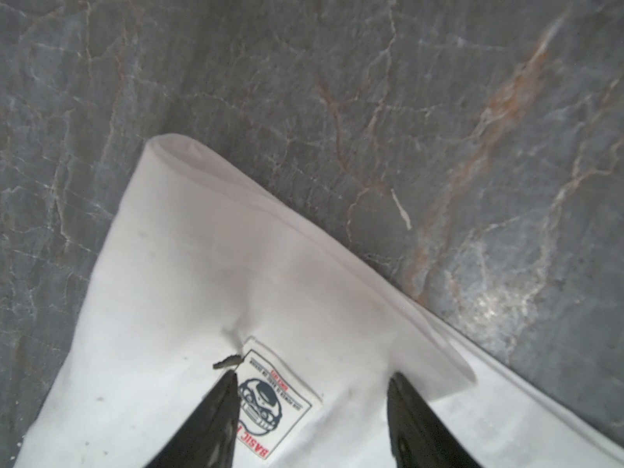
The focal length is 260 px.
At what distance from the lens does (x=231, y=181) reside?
0.350ft

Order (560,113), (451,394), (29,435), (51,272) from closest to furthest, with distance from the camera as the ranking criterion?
(560,113) → (451,394) → (51,272) → (29,435)

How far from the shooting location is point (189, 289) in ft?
0.39

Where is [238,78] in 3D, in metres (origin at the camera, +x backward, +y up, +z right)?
(-0.100, 0.055, -0.028)

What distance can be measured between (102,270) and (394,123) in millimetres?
144

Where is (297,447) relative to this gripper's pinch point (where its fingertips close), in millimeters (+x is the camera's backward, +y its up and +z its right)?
(-25, -41, -7)

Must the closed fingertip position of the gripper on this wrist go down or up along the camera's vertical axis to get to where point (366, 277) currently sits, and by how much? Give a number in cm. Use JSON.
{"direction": "up", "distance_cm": 3.5}

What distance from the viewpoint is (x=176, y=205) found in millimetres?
113

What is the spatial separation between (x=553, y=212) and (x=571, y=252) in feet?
0.05

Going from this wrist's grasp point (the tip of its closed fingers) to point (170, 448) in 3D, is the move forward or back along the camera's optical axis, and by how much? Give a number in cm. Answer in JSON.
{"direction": "back", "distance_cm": 3.3}

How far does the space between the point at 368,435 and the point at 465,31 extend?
0.14 m

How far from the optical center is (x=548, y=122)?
8.3cm

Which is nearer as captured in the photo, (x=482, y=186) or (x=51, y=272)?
(x=482, y=186)

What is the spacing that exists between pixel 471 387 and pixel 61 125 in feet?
0.66

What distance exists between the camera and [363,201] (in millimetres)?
98

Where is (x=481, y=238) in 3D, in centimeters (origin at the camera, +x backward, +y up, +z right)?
(-9.2, -0.2, 6.0)

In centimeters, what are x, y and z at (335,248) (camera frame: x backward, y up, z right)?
(-10.2, -0.5, 0.9)

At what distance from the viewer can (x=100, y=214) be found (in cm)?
12.2

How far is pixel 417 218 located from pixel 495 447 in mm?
91

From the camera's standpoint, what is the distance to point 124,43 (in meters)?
0.11

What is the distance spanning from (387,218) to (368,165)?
20 millimetres

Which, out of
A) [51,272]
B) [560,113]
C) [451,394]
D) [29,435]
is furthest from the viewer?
[29,435]

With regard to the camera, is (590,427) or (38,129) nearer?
(590,427)

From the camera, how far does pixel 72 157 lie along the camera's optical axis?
0.12m

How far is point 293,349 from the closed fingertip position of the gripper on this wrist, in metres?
0.02

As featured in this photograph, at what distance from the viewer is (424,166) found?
0.09 meters

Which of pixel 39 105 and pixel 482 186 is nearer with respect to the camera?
pixel 482 186
